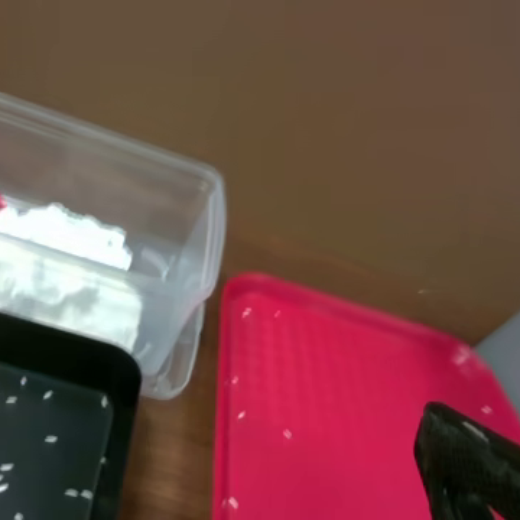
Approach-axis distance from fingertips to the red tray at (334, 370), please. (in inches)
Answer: around 10.6 inches
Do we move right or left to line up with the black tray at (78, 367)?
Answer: left
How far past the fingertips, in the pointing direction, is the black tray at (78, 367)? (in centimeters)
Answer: around 18.7 centimeters
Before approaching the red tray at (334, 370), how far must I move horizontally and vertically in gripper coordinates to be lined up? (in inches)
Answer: 5.1 inches to the right, then 8.1 inches down
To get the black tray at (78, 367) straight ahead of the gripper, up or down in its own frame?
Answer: down
